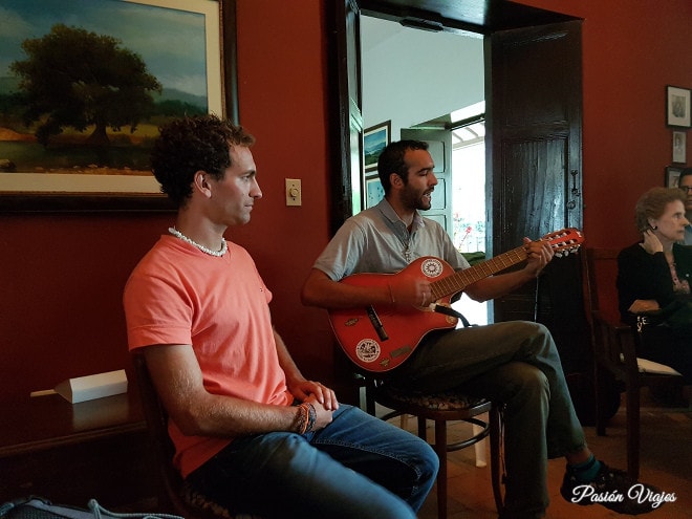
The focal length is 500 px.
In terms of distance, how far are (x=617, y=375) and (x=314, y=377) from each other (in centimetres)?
122

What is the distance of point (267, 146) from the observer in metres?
1.95

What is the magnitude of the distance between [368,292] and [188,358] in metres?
0.77

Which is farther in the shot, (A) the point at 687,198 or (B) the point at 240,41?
(A) the point at 687,198

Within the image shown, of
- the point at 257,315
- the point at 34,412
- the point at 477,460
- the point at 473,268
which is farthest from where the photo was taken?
the point at 477,460

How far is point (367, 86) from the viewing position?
209 inches

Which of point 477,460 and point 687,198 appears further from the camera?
point 687,198

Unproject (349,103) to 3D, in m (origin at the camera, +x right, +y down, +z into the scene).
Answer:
(0.01, -0.63, 2.02)

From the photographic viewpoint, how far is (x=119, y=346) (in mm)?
1698

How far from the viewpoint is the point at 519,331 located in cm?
149

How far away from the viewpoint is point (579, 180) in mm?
2729

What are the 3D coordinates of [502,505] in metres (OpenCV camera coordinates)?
(0.51, 0.80, 1.62)

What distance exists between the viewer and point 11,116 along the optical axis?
1.52m

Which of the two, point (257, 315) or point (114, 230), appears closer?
point (257, 315)

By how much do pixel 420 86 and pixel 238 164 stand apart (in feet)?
12.6

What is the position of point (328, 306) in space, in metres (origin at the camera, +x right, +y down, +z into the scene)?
(-0.06, 0.15, 1.62)

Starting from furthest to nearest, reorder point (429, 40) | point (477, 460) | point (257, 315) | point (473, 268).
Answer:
point (429, 40), point (477, 460), point (473, 268), point (257, 315)

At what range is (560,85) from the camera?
8.97 feet

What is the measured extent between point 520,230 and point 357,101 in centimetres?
122

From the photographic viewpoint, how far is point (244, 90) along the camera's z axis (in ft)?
6.23

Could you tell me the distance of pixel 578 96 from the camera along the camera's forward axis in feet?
8.90

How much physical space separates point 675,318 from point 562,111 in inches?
51.3

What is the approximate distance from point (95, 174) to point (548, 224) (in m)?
2.27
